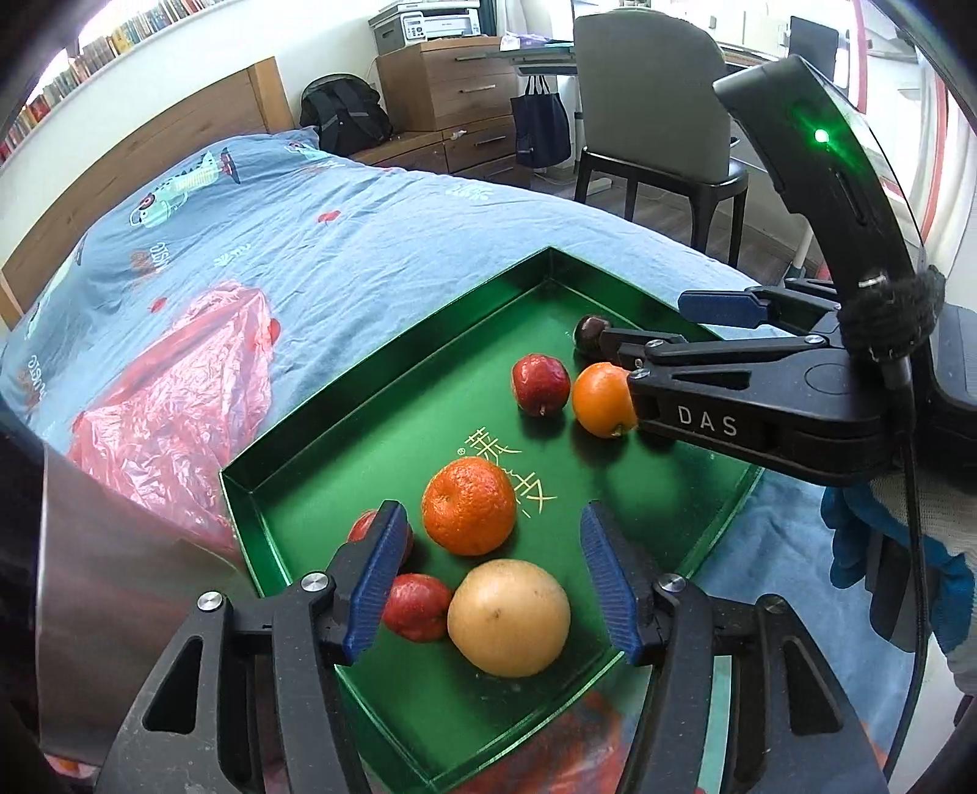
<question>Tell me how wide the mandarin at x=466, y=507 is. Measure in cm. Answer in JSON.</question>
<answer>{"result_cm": 4.4}</answer>
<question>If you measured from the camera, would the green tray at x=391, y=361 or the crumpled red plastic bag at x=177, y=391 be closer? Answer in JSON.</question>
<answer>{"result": "green tray"}</answer>
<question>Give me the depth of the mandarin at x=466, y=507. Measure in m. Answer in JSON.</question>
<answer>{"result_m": 0.157}</answer>
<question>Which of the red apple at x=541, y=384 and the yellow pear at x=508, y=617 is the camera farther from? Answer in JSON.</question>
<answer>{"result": "red apple"}</answer>
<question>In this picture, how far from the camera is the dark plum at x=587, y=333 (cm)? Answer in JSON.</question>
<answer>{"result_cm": 23.0}</answer>
